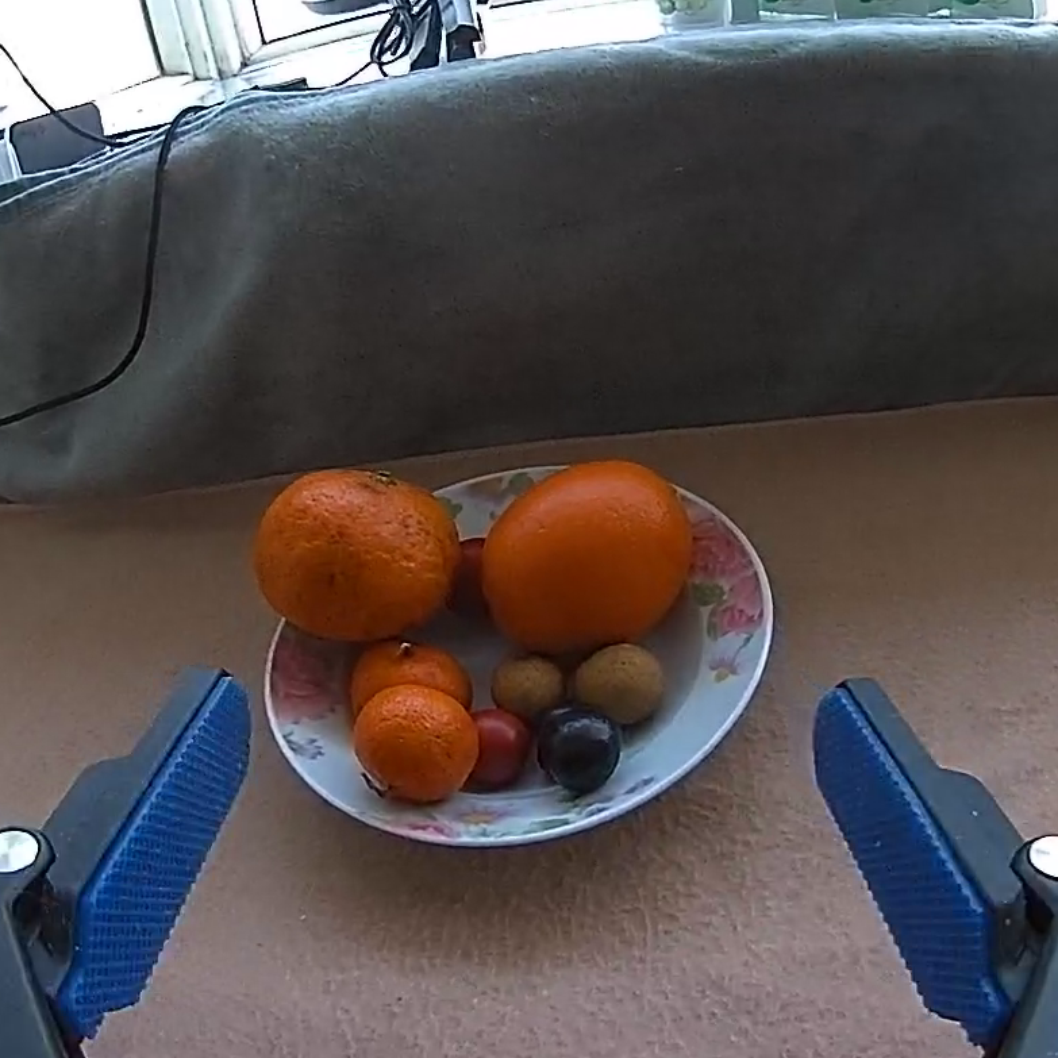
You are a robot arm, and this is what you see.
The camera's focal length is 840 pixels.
- In camera terms, the target is the grey towel at (x=522, y=218): what left/right, up/down and forward/back move should the dark plum at (x=578, y=747) make to get there?
a: left 1.6 centimetres; up 18.0 centimetres; forward 10.3 centimetres
b: left 1.6 centimetres; down 18.0 centimetres; forward 10.3 centimetres
- a
- Please say whether the dark plum at (x=578, y=747) is narrow enough for gripper fingers that open to 5 centimetres.
a: Yes
b: No
- a
- which direction does the floral white plate at (x=741, y=650) need to be dragged to reach the red cherry tomato at (x=501, y=747), right or left?
a: left
b: right
- a
- Which vertical direction in the frame gets the floral white plate at (x=741, y=650) over to the grey towel at (x=522, y=218)?
a: up
b: down
- a
- To reach the grey towel at (x=522, y=218), which vertical direction in the picture must the red cherry tomato at (x=501, y=747) travel?
a: down
b: up
- b
